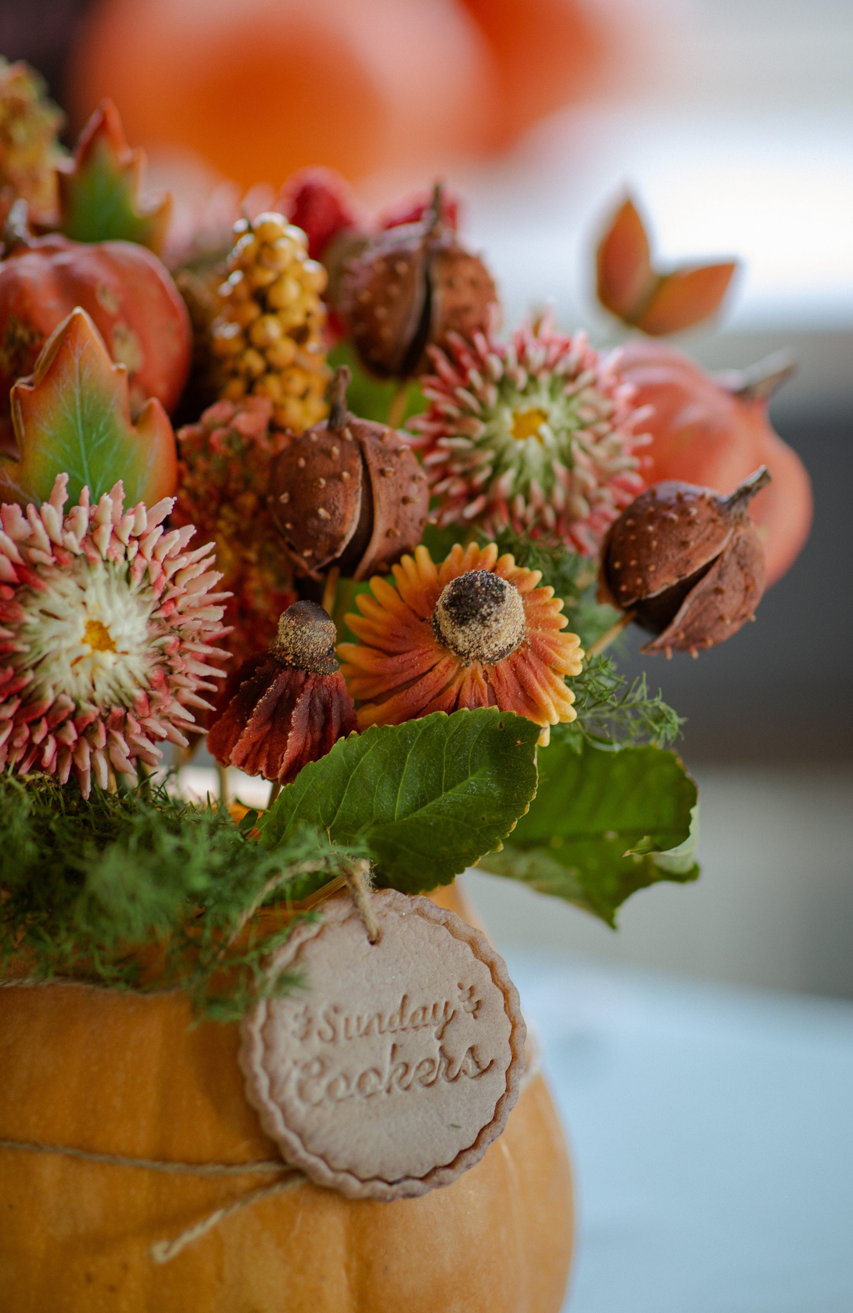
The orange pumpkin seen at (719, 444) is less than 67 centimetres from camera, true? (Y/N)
Y.

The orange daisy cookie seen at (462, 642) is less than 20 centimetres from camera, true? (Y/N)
N.

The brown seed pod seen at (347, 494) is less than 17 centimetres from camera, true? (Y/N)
N.

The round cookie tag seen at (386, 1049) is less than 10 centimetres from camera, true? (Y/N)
N.

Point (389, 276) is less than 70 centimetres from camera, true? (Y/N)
Y.

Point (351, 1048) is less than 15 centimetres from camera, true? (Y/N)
N.

